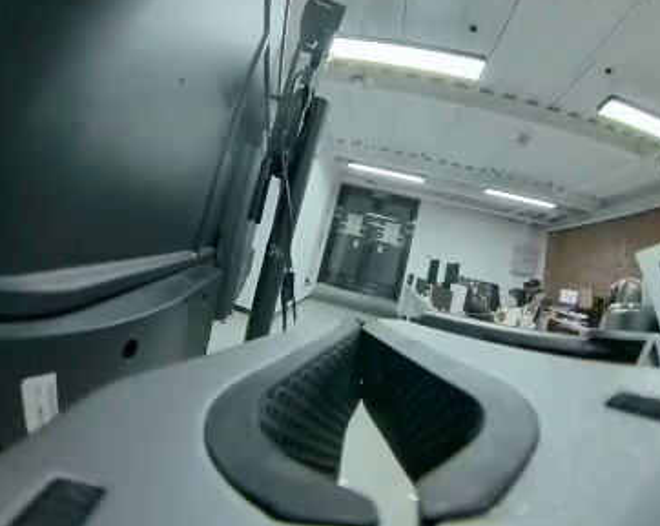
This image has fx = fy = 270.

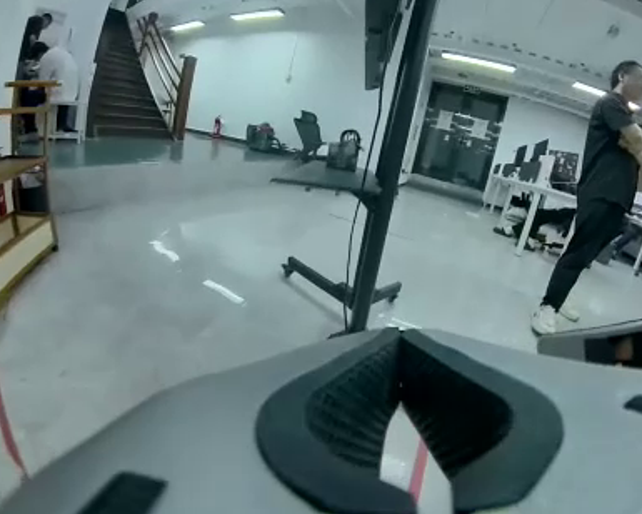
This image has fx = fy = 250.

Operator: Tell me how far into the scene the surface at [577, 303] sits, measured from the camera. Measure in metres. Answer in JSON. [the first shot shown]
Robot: {"value_m": 3.67}
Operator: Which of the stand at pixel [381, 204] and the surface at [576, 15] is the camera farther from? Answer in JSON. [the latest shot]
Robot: {"value": "surface at [576, 15]"}
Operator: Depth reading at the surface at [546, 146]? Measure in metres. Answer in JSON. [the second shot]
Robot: {"value_m": 1.75}
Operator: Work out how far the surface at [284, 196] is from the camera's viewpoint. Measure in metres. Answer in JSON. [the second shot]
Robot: {"value_m": 2.77}
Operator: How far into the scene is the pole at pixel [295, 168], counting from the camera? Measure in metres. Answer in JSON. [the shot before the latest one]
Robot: {"value_m": 0.56}
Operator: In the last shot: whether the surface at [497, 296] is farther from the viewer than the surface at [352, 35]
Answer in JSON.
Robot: {"value": false}
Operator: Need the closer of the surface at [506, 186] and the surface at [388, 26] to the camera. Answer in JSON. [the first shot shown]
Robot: {"value": "surface at [388, 26]"}
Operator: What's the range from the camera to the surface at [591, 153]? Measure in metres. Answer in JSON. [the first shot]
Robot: {"value_m": 2.26}
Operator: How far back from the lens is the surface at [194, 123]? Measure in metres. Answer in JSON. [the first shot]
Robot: {"value_m": 0.20}
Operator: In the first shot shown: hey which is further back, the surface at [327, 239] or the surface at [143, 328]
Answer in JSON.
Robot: {"value": "surface at [327, 239]"}
